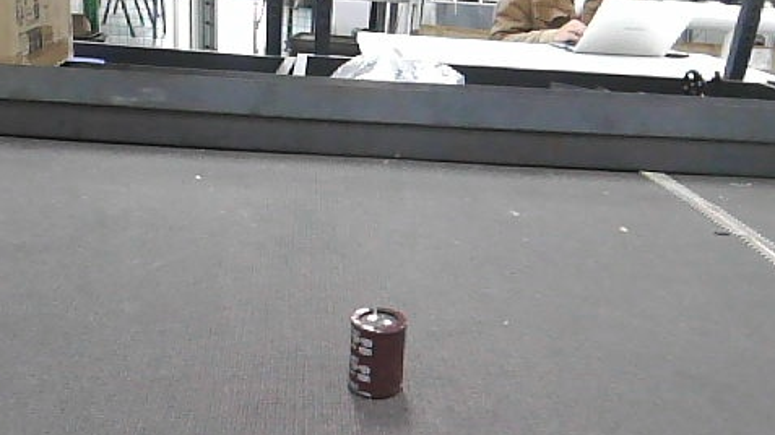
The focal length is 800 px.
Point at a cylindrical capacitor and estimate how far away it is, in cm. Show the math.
Location: (379, 327)
Opposite edges: (376, 398), (379, 307)
Span in the image = √((379 − 376)² + (398 − 307)²) = 91 px
Real span ≈ 4.9 cm
Distance = focal length × real span / span in the image = 800 × 4.9 / 91 = 43.1 cm
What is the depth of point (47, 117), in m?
0.88
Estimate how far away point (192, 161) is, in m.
0.84
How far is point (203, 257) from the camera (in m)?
0.61
